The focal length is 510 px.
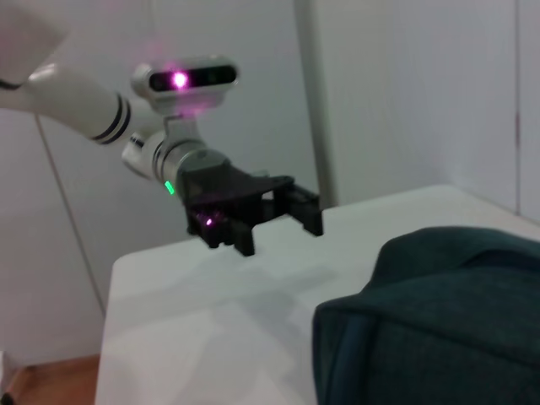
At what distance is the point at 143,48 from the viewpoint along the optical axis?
1.252 meters

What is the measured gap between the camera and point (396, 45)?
36.05 inches

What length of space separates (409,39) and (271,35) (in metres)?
0.496

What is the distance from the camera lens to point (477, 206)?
30.27 inches

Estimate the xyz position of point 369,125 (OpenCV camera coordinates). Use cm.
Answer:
(20.3, -17.1, 110.5)

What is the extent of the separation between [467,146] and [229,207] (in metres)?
0.491

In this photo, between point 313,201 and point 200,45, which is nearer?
point 313,201

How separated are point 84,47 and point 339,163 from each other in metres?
0.688

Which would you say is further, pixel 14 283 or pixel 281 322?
pixel 14 283

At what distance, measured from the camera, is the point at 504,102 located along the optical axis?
68.9 cm

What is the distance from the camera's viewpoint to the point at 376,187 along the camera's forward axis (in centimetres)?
115.6

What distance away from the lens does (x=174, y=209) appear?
146.5cm

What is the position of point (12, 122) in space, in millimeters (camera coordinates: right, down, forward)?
(-676, -210, 1324)

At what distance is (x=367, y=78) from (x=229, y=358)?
2.358 ft

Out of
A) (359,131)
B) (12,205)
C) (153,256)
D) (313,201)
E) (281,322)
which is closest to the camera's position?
(313,201)

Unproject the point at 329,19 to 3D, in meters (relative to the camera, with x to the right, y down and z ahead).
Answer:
(0.122, -0.420, 1.169)

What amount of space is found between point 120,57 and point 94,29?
0.272 feet

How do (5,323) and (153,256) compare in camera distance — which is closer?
(153,256)

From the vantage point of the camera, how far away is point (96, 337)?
1.600 m

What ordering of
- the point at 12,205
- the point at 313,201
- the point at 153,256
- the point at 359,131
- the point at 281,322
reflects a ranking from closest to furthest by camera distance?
1. the point at 313,201
2. the point at 281,322
3. the point at 153,256
4. the point at 359,131
5. the point at 12,205

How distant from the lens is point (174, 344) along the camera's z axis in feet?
1.841

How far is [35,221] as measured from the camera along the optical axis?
1.437 m

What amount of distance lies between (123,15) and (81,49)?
0.429 feet
